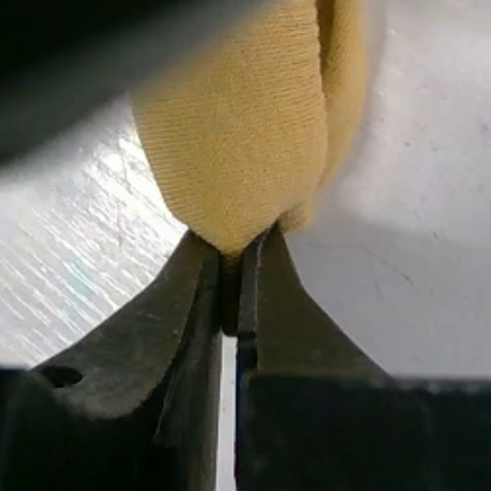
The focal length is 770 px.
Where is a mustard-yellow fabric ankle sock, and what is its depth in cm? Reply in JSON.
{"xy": [246, 125], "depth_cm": 12.4}
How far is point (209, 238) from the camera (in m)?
0.127
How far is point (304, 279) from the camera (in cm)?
15.0
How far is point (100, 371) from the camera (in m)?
0.077
